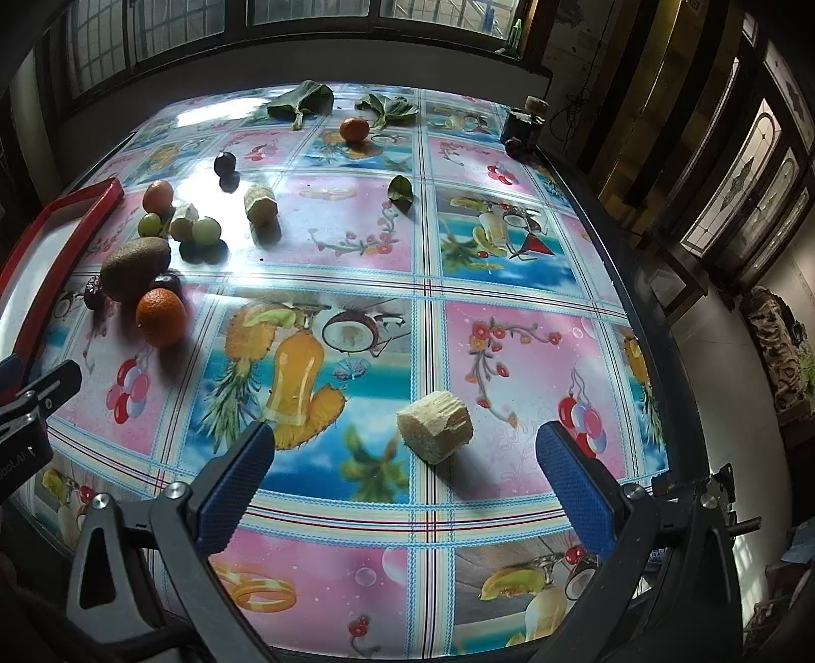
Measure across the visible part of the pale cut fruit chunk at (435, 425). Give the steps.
True span ~ 2.9 cm
Endpoints: (420, 398), (452, 454)
Span in the image = sqrt((452 - 420)**2 + (454 - 398)**2) = 64 px
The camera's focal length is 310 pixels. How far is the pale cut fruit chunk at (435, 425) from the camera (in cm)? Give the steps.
Distance = focal length * true span / span in the image = 310 * 2.9 / 64 = 14.0 cm
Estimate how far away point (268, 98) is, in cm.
41.0
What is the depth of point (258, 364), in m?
0.166
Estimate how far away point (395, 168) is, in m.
0.301
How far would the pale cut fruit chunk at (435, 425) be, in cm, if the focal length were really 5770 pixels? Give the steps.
Distance = focal length * true span / span in the image = 5770 * 2.9 / 64 = 261.5 cm
